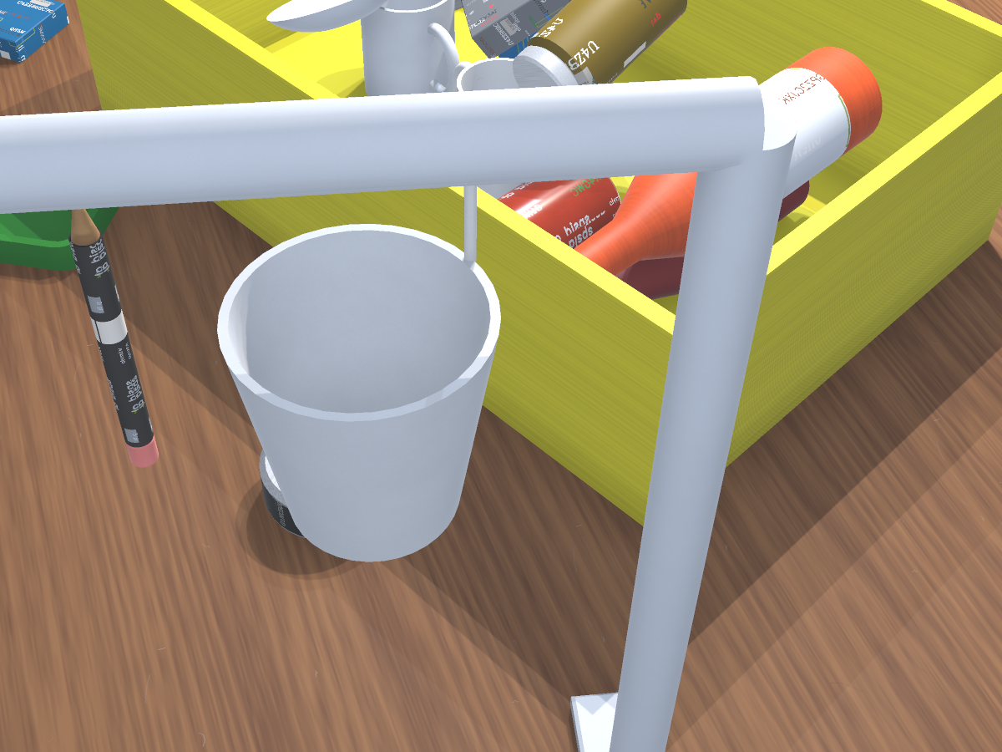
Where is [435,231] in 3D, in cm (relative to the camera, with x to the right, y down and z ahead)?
(-4.1, -9.0, 85.7)

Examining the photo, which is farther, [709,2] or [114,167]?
[709,2]

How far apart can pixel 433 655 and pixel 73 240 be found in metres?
0.462

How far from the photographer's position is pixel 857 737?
76.2cm

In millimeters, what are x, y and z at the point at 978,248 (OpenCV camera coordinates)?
(366, -98, 1048)

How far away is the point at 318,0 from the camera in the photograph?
110.1cm

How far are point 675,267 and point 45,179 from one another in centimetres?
64.8

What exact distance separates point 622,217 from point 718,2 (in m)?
0.316

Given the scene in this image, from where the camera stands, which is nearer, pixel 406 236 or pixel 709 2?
pixel 406 236

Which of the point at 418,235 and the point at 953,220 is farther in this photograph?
the point at 953,220

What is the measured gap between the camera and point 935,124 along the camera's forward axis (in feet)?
2.860

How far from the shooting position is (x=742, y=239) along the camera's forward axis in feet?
1.316

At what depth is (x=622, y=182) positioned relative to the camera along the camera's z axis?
109.1 centimetres

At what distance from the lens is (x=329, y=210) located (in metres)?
0.942

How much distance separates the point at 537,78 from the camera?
971 mm

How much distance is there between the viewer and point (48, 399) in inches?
36.43

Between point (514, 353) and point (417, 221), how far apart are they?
104 millimetres
